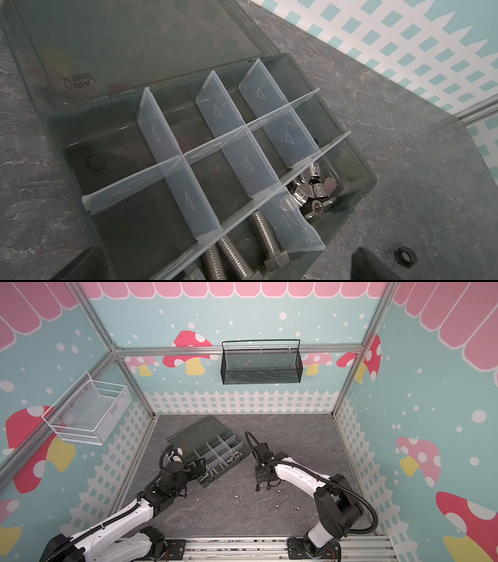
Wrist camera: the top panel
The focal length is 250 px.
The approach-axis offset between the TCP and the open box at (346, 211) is 13.4 cm.
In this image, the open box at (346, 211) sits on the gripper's right.
